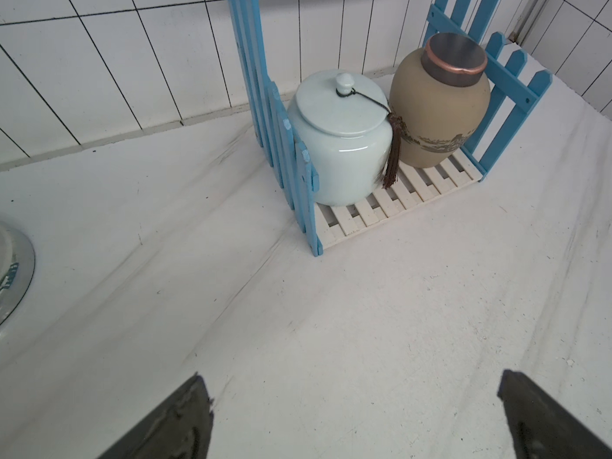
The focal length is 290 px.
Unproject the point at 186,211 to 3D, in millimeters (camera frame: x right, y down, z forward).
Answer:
(-144, -21, 390)

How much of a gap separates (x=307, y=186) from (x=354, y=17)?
0.367 meters

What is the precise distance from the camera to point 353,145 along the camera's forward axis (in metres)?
0.287

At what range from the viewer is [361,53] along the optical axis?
1.739 feet

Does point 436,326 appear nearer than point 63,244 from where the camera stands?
Yes

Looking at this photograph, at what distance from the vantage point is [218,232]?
0.377m

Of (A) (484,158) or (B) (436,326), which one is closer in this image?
(B) (436,326)

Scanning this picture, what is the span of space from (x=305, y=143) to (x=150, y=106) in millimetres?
282

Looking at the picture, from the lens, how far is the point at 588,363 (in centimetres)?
30.3

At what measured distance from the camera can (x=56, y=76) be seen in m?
0.387

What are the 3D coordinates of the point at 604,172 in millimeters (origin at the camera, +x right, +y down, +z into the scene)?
(520, -93, 438)

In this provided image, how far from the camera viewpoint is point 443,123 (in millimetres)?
321

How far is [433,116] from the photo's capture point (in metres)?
0.321

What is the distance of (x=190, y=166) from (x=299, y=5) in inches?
10.42

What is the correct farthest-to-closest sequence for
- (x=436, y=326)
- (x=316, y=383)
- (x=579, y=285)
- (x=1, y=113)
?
1. (x=1, y=113)
2. (x=579, y=285)
3. (x=436, y=326)
4. (x=316, y=383)

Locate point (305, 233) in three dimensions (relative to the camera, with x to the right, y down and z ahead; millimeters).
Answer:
(2, 4, 378)

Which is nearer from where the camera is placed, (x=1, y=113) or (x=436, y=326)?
(x=436, y=326)

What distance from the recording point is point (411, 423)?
11.12 inches

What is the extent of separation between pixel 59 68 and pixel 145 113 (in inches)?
3.75

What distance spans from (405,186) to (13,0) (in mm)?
463

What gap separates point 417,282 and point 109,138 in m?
0.466

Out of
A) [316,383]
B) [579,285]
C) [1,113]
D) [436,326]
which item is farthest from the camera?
[1,113]

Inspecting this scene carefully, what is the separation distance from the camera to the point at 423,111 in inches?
12.73
